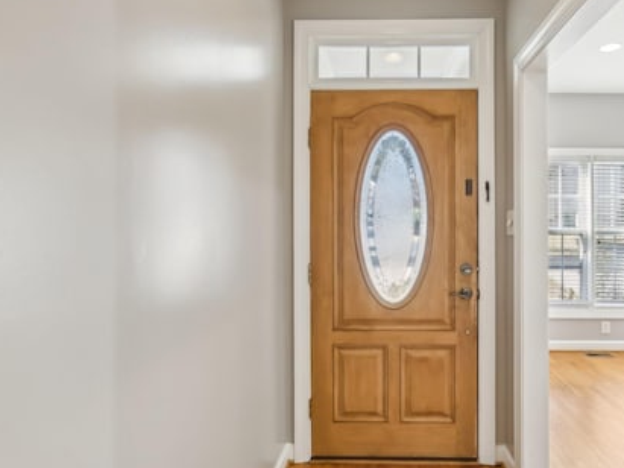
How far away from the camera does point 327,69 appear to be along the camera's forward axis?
10.5ft

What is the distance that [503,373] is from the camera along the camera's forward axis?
2918 millimetres

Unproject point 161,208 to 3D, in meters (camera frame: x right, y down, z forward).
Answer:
(-0.38, -0.06, 1.41)

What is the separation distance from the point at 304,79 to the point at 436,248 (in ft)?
4.11

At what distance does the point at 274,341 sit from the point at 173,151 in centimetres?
155

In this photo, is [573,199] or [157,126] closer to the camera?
[157,126]

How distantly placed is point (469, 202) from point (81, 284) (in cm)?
237

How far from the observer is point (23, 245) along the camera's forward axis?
882mm

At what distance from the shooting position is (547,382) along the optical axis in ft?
8.21

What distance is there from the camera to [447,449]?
2.99m

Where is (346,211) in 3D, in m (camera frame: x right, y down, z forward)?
(0.21, -0.13, 3.12)

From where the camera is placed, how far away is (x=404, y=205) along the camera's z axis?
3083mm

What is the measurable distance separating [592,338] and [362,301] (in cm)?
379

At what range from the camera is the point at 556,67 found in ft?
15.5

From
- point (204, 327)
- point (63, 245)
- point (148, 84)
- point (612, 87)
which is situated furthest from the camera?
point (612, 87)

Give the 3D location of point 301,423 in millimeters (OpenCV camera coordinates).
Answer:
(-53, 1100, 3100)

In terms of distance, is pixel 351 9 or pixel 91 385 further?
pixel 351 9

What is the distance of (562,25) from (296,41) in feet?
5.25

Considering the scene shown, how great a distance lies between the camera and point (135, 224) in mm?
1268

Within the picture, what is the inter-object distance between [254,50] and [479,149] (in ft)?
4.52

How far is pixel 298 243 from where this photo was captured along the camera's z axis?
3114 mm

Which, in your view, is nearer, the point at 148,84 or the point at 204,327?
the point at 148,84

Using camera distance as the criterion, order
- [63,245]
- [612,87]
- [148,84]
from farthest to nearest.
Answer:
[612,87] → [148,84] → [63,245]
